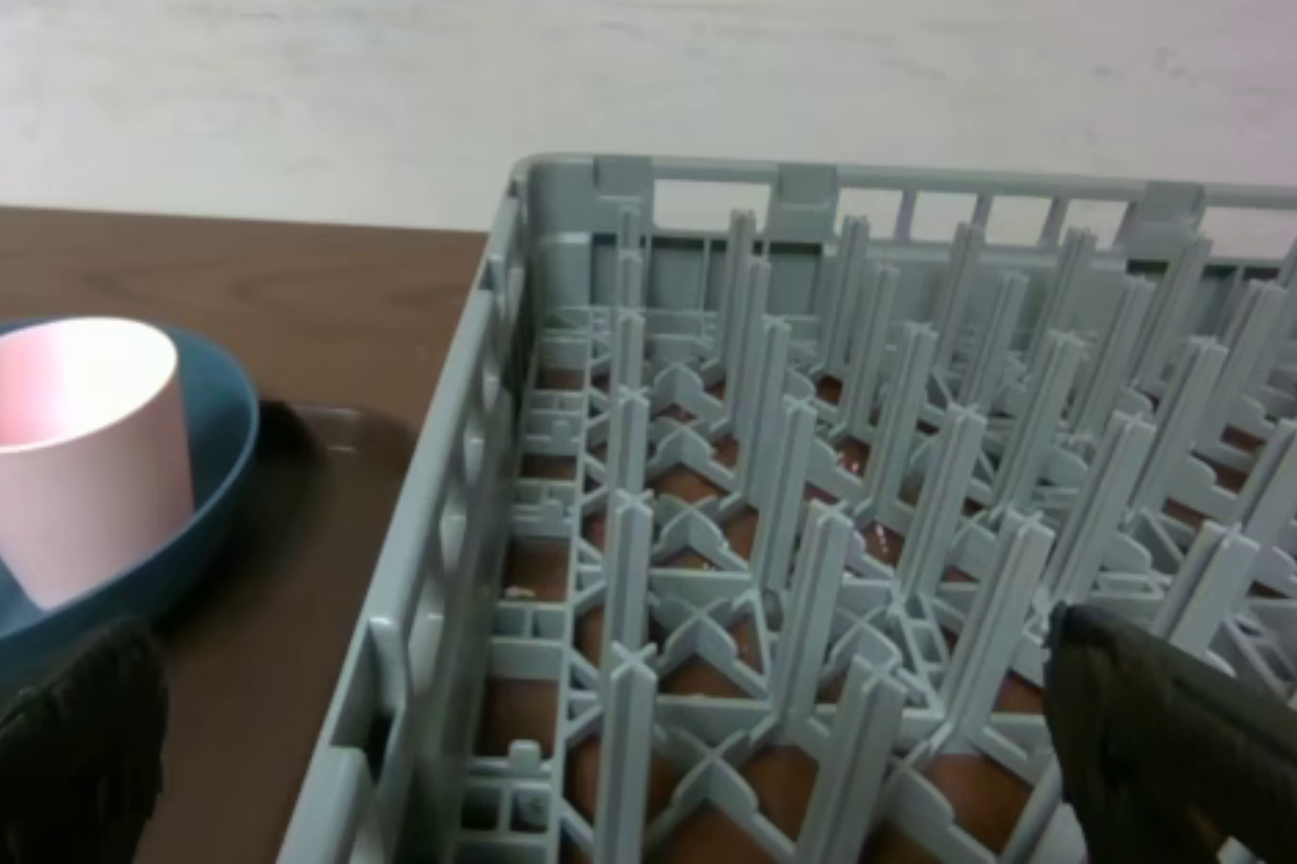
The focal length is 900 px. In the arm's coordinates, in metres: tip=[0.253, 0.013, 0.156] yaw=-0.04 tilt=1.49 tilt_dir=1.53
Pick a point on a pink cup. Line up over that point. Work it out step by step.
Pink cup: at (100, 478)
Going straight down, the gripper lands: below the image
Gap right in the image ~ -0.146 m
Gap up in the image ~ 0.149 m
Image right, in the arm's axes = (cos(yaw), sin(yaw)) = (cos(-0.04), sin(-0.04)) = (0.999, -0.040)
Image up, in the arm's axes = (-sin(yaw), cos(yaw)) = (0.040, 0.999)
Move = gap right * image right + gap up * image up = -0.146 * (0.999, -0.040) + 0.149 * (0.040, 0.999) = (-0.140, 0.155) m
New position = tip + move = (0.253, 0.013) + (-0.140, 0.155) = (0.113, 0.168) m
Length of the move = sqrt((-0.140)**2 + 0.155**2) = 0.209 m
Lined up already (within 0.02 m)? 0.209 >= 0.02, so no
